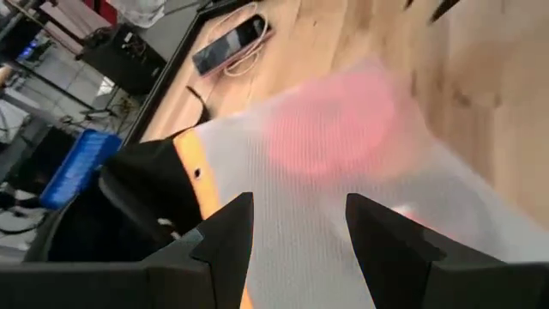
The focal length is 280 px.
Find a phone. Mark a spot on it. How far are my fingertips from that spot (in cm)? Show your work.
Where the fingertips would meet: pixel (302, 205), depth ~ 11.0 cm
Phone: pixel (220, 54), depth ~ 49.4 cm
Ahead = object depth - fingertip depth = 49.4 - 11.0 = 38.4 cm
Right of the fingertips ~ -11.1 cm
Down from the fingertips ~ -20.1 cm
Straight-line distance = sqrt(ahead**2 + right**2 + down**2) = sqrt(38.4**2 + (-11.1)**2 + (-20.1)**2) = 44.7 cm
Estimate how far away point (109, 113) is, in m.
2.809
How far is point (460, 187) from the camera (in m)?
0.226
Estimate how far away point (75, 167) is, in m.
1.394
